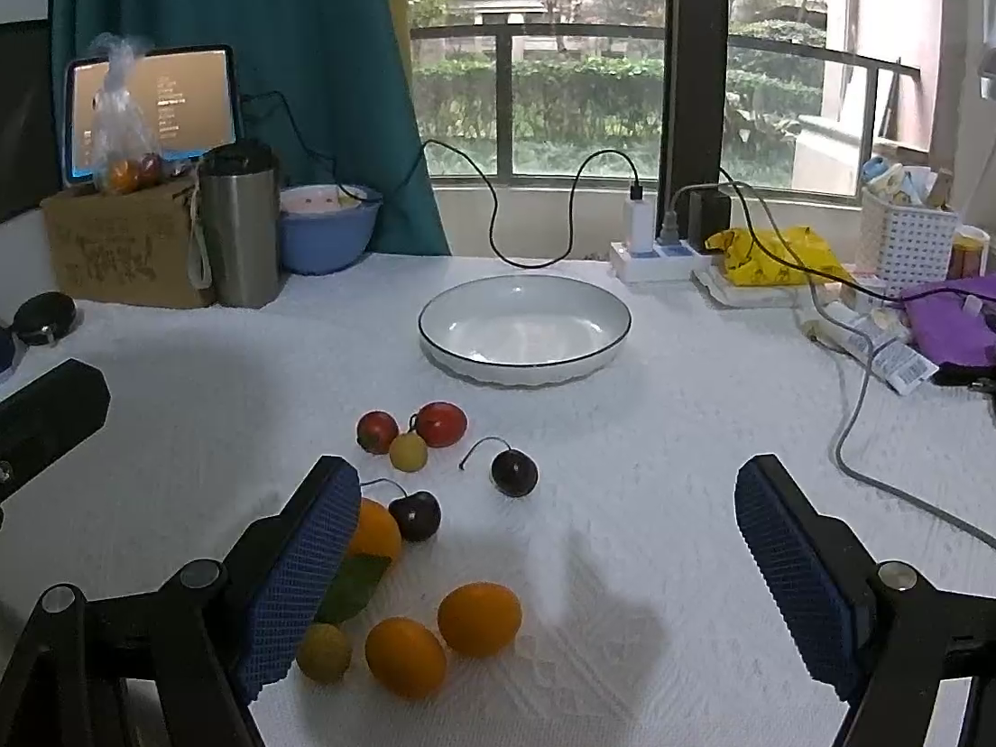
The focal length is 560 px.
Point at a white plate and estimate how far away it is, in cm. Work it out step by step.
Position in the image: (507, 331)
Edges: (419, 330), (628, 330)
Span in pixels = 628 - 419 = 209 px
Physical span ≈ 17.4 cm
Depth = focal length · physical span / span in pixels = 560 · 17.4 / 209 = 46.6 cm
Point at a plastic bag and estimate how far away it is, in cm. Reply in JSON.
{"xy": [126, 148], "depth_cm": 47.6}
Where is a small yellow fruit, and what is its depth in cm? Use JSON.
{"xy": [327, 652], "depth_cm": 18.8}
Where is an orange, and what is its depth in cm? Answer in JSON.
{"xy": [401, 652], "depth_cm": 18.7}
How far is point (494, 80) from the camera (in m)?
1.950
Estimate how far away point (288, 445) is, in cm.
34.0
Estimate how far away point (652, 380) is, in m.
0.426
